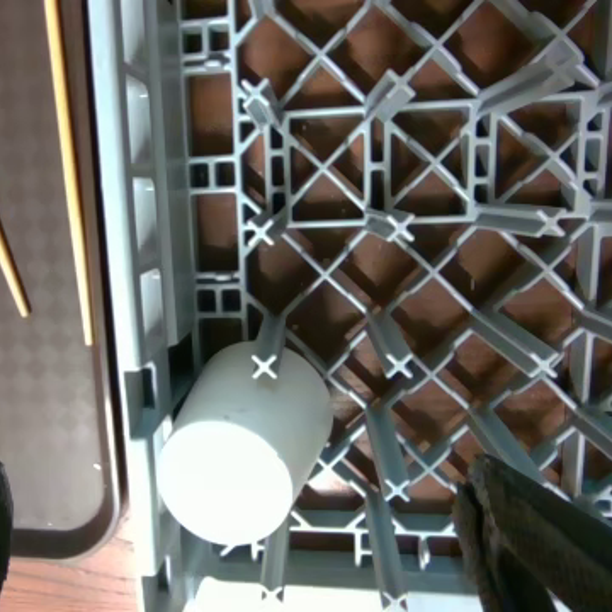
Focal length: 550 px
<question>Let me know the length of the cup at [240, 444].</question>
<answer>3.8 in</answer>
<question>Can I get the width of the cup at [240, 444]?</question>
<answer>2.5 in</answer>
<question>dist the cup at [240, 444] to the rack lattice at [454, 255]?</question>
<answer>6.1 in</answer>
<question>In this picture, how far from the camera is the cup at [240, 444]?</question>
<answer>8.9 in</answer>
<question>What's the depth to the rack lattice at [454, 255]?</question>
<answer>11.4 in</answer>
